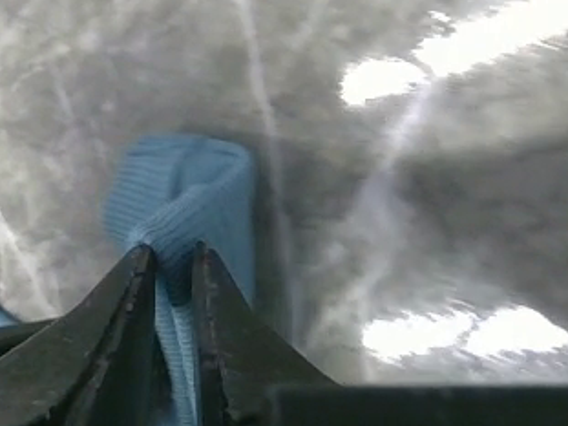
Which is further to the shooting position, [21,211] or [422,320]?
[21,211]

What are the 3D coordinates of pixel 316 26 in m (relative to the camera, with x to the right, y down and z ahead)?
(0.007, -0.040, 0.154)

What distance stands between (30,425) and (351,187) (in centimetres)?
10.9

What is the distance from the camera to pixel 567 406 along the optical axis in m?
0.036

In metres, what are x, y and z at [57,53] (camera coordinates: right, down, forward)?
(-0.068, -0.048, 0.207)

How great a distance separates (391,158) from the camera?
153 millimetres

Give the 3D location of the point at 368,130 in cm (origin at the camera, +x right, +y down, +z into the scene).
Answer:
(1.7, -1.8, 15.5)

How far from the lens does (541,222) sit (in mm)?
140

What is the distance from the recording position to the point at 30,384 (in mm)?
78

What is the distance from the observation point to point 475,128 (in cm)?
14.1

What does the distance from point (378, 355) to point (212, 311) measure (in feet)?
0.242

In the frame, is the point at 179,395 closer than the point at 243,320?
No

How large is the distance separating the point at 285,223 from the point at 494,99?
59mm

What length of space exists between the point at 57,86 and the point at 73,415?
0.499 feet

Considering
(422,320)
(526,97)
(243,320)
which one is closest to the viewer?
(243,320)

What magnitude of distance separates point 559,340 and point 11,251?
0.186 meters

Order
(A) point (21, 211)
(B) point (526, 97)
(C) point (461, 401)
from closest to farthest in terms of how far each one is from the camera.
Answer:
(C) point (461, 401) → (B) point (526, 97) → (A) point (21, 211)

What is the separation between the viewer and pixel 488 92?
0.453 ft

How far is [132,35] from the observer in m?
0.187

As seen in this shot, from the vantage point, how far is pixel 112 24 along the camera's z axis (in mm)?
190

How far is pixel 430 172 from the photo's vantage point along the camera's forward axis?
0.491 ft

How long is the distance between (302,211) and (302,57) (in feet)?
0.118
